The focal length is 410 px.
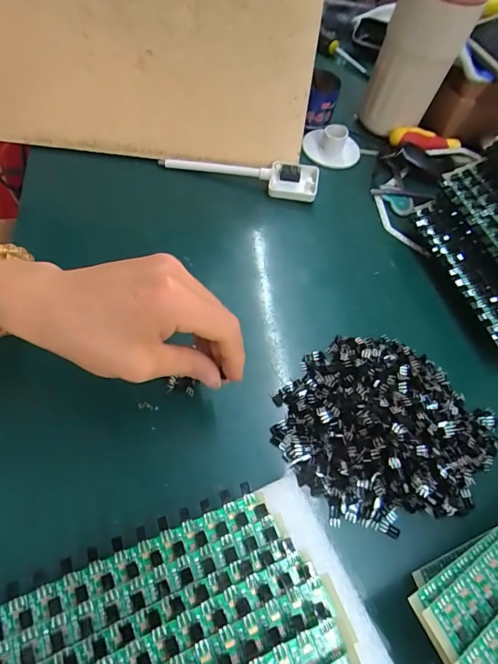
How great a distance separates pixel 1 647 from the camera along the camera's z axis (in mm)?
181

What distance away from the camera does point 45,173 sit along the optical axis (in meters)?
0.404

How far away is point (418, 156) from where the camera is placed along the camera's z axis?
1.539ft

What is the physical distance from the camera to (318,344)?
32.6cm

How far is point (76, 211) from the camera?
0.416m

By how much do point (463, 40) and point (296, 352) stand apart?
35.8 centimetres

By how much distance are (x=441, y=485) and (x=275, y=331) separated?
155mm

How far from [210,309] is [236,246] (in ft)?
0.693

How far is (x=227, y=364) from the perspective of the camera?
241mm

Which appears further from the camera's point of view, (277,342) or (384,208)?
(384,208)

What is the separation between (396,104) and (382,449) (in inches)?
15.11

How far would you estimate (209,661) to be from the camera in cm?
18.5

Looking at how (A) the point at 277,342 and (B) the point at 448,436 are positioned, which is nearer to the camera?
(B) the point at 448,436

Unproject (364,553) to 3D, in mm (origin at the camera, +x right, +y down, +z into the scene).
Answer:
(69, 132, 243)

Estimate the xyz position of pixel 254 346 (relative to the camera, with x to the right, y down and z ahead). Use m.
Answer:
(0.004, 0.011, 0.312)

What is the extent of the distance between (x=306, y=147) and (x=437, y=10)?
0.163 m

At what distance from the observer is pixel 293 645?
0.187 meters

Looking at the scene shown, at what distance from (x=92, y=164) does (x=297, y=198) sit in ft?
0.675

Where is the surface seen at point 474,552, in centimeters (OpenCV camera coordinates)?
(12.0, 11.7, 21.8)

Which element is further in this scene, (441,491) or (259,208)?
(259,208)

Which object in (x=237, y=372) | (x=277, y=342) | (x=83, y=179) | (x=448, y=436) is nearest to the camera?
(x=237, y=372)

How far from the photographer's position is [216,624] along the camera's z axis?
0.629 ft

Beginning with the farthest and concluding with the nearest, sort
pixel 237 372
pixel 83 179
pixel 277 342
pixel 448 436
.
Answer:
pixel 83 179 > pixel 277 342 > pixel 448 436 > pixel 237 372
